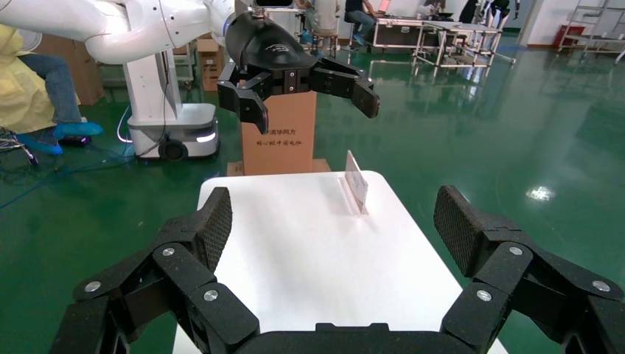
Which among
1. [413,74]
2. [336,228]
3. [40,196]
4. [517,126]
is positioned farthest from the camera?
[413,74]

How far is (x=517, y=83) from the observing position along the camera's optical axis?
4.02 m

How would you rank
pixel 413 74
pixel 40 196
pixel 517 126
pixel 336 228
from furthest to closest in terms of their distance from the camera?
pixel 413 74
pixel 517 126
pixel 40 196
pixel 336 228

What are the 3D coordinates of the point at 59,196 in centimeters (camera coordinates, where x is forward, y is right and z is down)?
(208.9, -167.5, 10.5)

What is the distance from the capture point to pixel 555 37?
5677mm

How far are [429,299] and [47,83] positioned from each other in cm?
266.8

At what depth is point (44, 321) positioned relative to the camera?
4.497 feet

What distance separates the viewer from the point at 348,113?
10.664 feet

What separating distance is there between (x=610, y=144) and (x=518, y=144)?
30.64 inches

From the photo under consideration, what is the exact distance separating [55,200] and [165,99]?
957mm

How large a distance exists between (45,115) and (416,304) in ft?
8.56

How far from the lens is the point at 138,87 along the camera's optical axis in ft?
6.99

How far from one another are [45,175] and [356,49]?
469.5 centimetres

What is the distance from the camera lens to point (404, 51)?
5.42 meters

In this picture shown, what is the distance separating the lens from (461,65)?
4640 millimetres

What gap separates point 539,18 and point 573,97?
286.4 centimetres

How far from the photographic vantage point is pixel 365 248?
73.8cm

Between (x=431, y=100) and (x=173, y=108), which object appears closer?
(x=173, y=108)

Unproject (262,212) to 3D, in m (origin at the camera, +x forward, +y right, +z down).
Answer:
(0.852, -0.139, 0.083)

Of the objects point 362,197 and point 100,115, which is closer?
point 362,197

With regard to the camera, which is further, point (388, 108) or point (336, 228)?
point (388, 108)

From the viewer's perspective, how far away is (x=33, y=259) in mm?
1652

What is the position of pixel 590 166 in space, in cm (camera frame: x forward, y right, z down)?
(242.2, 210.3, -10.8)
